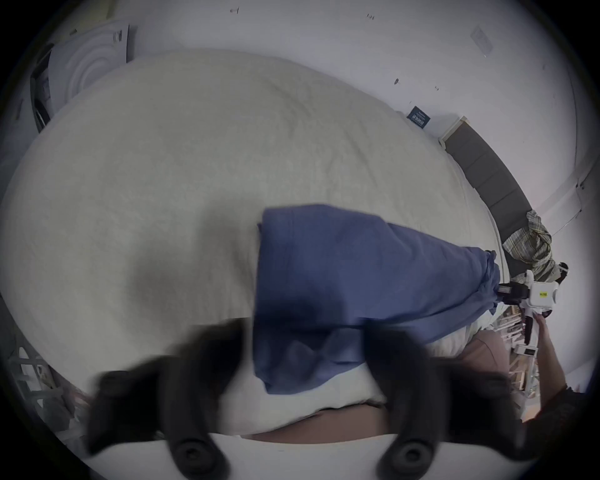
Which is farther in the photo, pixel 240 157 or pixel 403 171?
pixel 403 171

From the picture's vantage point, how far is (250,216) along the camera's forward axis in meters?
0.155

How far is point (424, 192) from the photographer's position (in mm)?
320

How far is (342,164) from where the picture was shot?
23.5cm

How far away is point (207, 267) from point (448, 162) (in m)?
1.093

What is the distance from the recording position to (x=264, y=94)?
10.39 inches

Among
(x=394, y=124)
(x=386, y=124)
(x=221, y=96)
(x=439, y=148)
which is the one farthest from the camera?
(x=439, y=148)

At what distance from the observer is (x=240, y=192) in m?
0.161

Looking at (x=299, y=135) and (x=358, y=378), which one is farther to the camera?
(x=299, y=135)

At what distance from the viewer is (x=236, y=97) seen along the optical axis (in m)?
0.232

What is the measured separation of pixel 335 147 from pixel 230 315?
0.262 m

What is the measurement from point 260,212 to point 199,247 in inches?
2.45

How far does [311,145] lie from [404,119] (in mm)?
929

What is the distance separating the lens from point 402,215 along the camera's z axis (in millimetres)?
244

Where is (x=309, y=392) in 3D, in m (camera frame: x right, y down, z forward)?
(0.008, 0.123, 0.110)

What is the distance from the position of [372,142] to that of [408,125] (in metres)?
0.644

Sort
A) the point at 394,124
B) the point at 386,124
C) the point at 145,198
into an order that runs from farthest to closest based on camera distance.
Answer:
the point at 394,124 → the point at 386,124 → the point at 145,198

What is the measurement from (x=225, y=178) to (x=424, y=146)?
79.7 cm

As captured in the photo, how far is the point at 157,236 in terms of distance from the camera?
0.117 metres

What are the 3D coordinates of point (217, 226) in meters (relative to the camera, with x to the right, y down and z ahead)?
(-0.070, -0.012, 0.140)

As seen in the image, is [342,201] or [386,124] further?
[386,124]

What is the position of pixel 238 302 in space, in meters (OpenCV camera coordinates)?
(-0.046, 0.047, 0.123)

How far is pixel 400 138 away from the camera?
435mm
